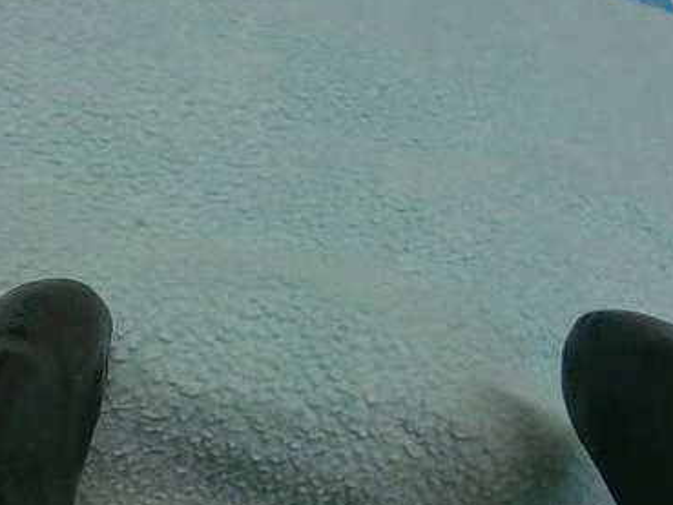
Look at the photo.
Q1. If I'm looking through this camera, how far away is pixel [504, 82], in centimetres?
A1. 18.8 cm

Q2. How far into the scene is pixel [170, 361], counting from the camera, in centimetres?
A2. 10.3 cm

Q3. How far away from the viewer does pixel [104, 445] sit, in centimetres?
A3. 10.0 cm

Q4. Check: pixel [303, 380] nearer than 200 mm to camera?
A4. yes

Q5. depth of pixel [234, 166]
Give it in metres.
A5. 0.137 m

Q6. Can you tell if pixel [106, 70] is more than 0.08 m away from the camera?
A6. yes

